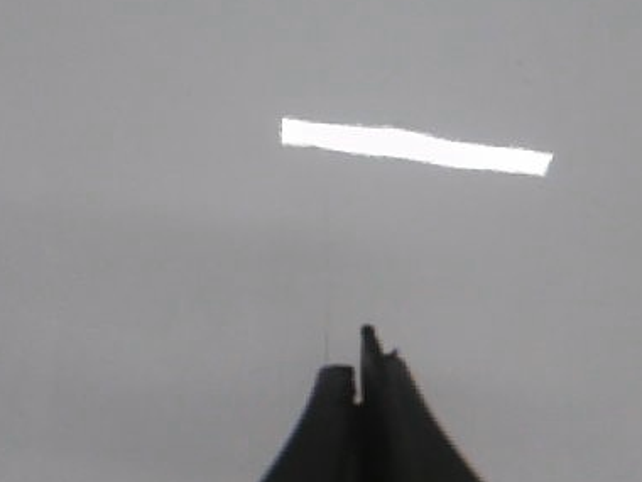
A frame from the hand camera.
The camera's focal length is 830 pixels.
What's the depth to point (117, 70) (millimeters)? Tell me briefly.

From the viewpoint of this photo, point (117, 70) is 341 mm away.

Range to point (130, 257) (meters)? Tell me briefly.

Measured from the camera, point (130, 257) is 0.344 m away.

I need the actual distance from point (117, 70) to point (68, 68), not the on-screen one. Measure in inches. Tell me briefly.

The vector from point (117, 70) to point (68, 68) has a length of 0.8 in.

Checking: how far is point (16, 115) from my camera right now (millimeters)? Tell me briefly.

From where the picture was taken, point (16, 115) is about 343 mm away.

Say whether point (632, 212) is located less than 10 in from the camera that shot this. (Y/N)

N.

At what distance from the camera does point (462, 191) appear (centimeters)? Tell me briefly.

Point (462, 191) is at a depth of 33.9 cm.

